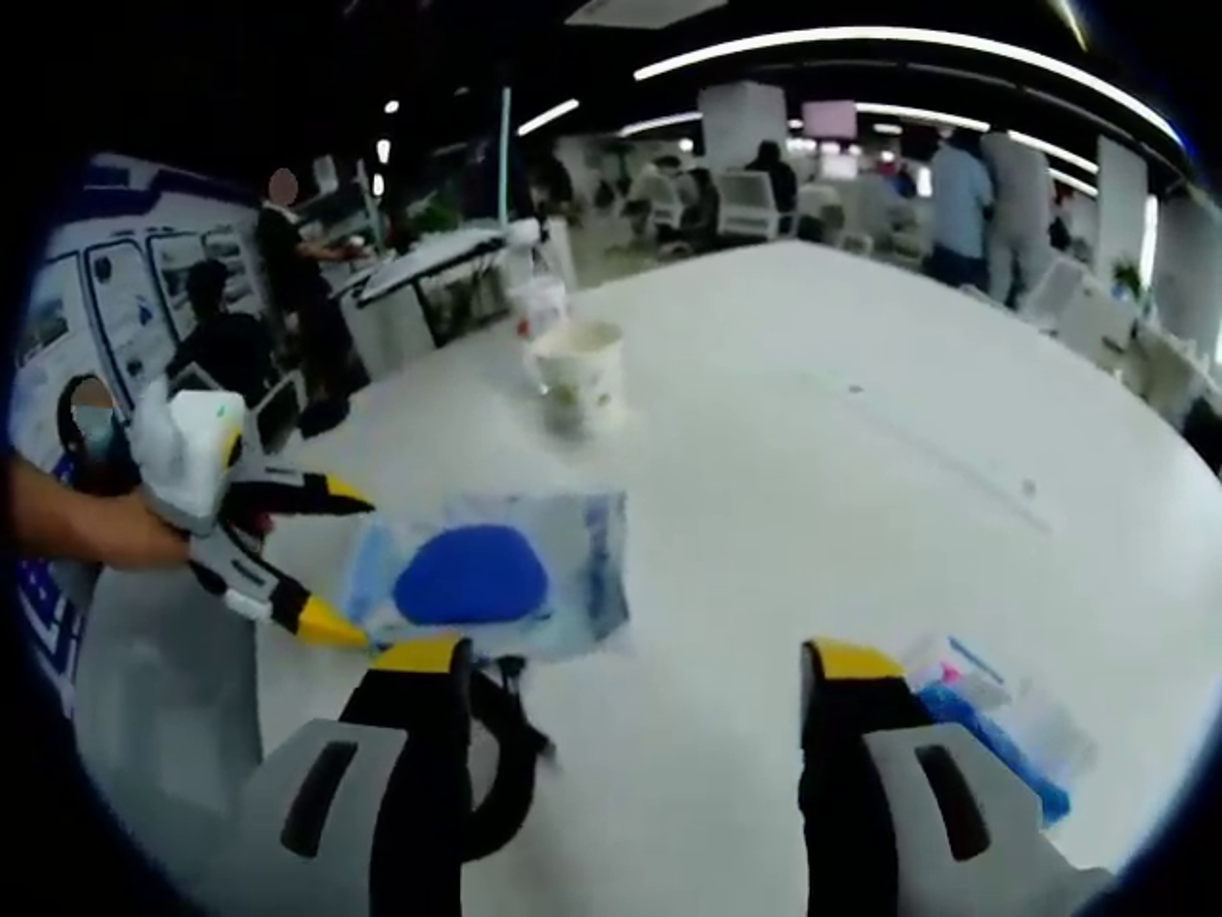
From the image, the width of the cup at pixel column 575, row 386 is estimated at 6.3 cm.
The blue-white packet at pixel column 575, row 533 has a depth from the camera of 25.5 cm.
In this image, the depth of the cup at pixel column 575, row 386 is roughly 30.6 cm.
